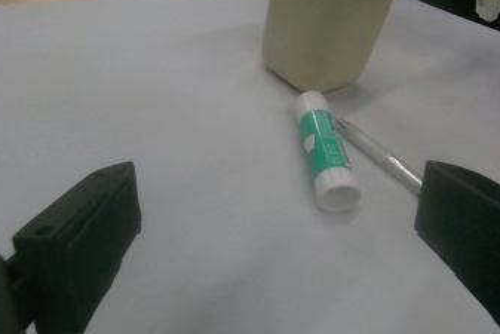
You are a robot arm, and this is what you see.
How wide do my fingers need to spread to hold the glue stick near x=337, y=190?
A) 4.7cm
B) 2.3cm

B

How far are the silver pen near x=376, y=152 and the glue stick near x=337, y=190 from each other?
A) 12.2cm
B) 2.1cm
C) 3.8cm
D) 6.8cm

D

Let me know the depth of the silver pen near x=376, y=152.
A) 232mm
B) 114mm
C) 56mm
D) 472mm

A

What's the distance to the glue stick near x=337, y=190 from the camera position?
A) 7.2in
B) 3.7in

A

